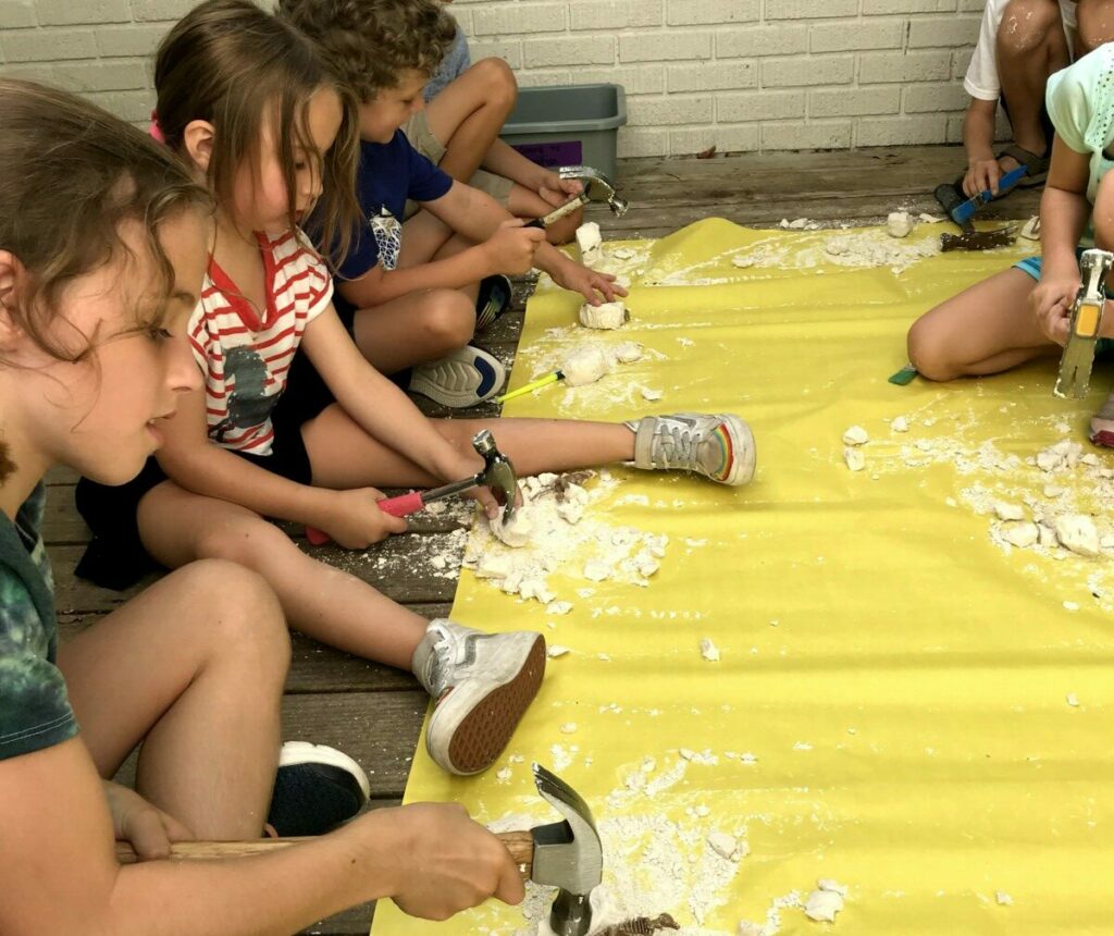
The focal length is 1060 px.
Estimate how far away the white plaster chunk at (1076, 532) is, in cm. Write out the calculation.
Opposite edges: (1054, 534), (1099, 534)
Actual size ≈ 7.0 cm
Size in the image = 1099 - 1054 = 45 px
Depth = focal length × actual size / size in the image = 1060 × 7.0 / 45 = 164.9 cm
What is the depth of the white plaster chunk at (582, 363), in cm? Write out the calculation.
Opposite edges: (560, 367), (609, 367)
Actual size ≈ 10.1 cm
Size in the image = 609 - 560 = 49 px
Depth = focal length × actual size / size in the image = 1060 × 10.1 / 49 = 218.5 cm
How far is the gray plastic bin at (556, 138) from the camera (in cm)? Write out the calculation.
Opposite edges: (501, 131), (619, 131)
Actual size ≈ 33.4 cm
Size in the image = 619 - 501 = 118 px
Depth = focal length × actual size / size in the image = 1060 × 33.4 / 118 = 300.0 cm
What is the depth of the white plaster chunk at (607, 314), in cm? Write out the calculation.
Opposite edges: (579, 319), (629, 315)
Actual size ≈ 11.4 cm
Size in the image = √((629 - 579)² + (319 - 315)²) = 50 px
Depth = focal length × actual size / size in the image = 1060 × 11.4 / 50 = 241.7 cm
